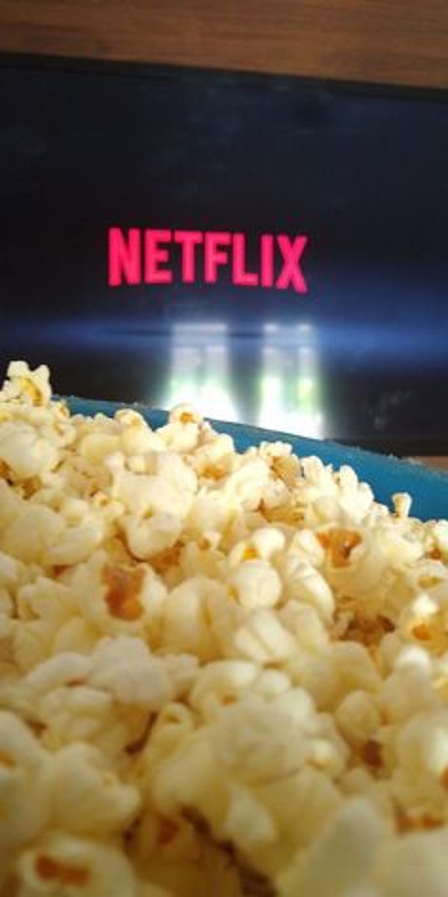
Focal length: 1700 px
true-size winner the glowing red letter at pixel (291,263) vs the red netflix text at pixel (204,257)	red netflix text
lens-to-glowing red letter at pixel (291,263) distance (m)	2.18
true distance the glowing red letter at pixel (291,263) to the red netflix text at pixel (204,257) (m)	0.11
